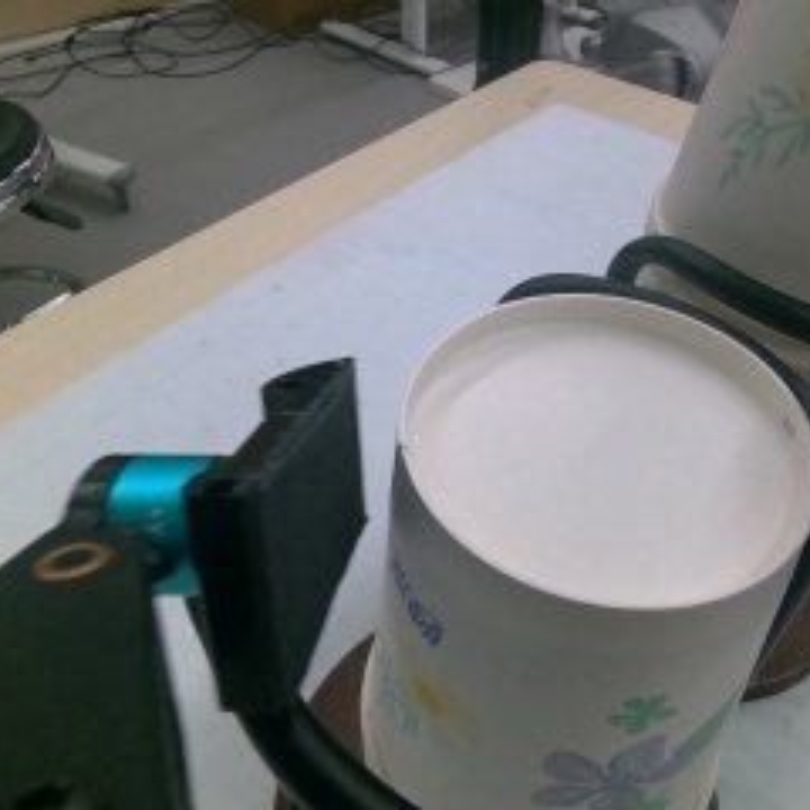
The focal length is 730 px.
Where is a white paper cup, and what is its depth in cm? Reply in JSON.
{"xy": [609, 480], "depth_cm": 8.5}
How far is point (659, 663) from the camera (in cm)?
7.6
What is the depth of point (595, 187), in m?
0.442
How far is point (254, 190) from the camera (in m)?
1.516
